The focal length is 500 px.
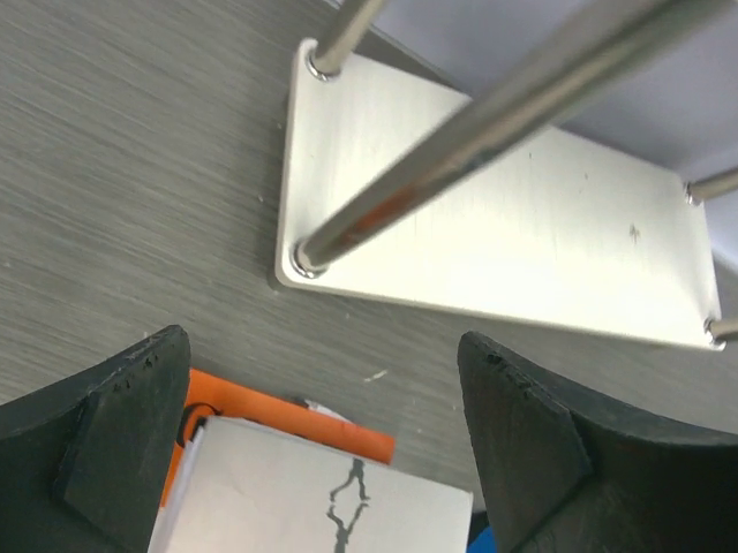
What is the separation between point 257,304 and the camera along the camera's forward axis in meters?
0.39

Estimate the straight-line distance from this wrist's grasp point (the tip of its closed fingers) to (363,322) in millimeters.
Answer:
280

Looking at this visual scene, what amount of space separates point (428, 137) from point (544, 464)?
0.487 ft

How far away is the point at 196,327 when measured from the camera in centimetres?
35.9

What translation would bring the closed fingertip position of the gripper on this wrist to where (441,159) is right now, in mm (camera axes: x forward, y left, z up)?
(55, -43, 66)

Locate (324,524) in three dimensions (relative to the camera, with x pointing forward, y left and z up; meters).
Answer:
(0.265, 0.024, -0.134)

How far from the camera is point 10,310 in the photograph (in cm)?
30.4

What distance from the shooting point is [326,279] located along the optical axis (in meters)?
0.35

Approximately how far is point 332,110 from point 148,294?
0.20m

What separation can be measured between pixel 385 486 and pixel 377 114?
277 millimetres

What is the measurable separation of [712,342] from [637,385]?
0.09m

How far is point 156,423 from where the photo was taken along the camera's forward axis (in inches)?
4.57

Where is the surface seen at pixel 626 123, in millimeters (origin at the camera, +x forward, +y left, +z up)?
(575, -286, 170)

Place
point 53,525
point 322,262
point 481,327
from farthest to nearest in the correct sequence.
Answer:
point 481,327
point 322,262
point 53,525

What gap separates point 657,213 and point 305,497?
485 mm

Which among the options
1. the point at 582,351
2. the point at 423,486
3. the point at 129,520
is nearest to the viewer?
the point at 129,520

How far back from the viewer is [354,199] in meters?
0.26

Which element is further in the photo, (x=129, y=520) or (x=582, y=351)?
(x=582, y=351)

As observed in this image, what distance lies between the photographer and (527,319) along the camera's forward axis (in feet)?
1.41

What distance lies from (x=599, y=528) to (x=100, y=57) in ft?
1.42

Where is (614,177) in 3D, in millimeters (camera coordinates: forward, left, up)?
(533, -252, 102)

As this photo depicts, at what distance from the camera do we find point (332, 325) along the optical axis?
1.356 feet

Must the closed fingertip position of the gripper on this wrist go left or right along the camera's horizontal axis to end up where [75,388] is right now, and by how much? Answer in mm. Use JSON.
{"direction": "left", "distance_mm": 43}

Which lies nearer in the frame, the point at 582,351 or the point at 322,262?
the point at 322,262

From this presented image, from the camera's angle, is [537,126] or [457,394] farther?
[457,394]

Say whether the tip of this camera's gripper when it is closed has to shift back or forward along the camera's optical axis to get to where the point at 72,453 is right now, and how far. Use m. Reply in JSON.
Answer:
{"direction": "back", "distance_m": 0.071}

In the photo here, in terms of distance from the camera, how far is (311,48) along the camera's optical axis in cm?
38.2
